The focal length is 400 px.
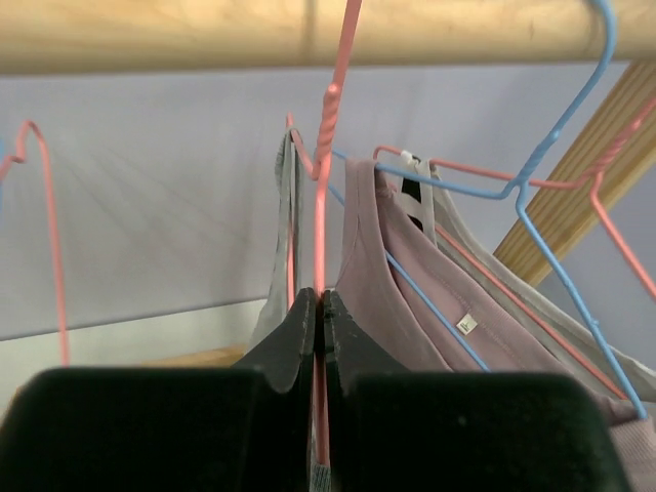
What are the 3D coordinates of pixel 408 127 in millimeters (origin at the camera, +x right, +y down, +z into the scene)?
(104, -161, 525)

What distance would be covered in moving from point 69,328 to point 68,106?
1.344ft

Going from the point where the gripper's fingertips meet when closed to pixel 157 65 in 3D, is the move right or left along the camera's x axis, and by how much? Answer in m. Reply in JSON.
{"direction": "left", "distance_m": 0.056}

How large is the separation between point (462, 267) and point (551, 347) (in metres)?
0.096

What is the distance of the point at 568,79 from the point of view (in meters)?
0.537

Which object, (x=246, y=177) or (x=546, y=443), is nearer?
(x=546, y=443)

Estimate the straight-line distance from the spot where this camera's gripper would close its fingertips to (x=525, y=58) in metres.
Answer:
0.136

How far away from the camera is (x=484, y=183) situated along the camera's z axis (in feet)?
2.158

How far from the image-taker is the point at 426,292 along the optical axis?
1.107 feet

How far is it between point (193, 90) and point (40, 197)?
0.225 meters

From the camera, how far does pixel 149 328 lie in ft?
2.181

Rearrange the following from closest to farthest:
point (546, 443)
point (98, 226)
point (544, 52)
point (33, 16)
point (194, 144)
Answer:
point (546, 443), point (33, 16), point (544, 52), point (194, 144), point (98, 226)

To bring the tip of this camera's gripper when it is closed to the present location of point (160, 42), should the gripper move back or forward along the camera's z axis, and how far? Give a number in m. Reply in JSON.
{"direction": "back", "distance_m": 0.021}

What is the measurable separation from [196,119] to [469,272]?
12.87 inches

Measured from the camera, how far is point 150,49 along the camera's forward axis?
129 mm

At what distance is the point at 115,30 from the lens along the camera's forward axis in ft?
0.402

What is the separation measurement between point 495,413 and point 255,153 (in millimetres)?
490

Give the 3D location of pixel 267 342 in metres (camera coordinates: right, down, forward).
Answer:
(-0.015, 0.022, 0.094)

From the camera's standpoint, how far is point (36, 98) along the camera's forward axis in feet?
1.240

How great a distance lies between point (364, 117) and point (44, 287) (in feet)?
1.668

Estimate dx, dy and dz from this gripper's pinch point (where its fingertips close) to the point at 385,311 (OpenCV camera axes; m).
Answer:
(0.055, 0.038, 0.225)

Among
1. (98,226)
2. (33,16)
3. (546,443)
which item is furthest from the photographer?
(98,226)

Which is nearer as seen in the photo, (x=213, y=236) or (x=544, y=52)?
(x=544, y=52)

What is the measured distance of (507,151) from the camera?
611mm

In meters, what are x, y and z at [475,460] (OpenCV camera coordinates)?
(0.011, 0.016, 0.030)

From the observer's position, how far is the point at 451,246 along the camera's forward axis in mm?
361

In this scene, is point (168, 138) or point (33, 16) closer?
point (33, 16)
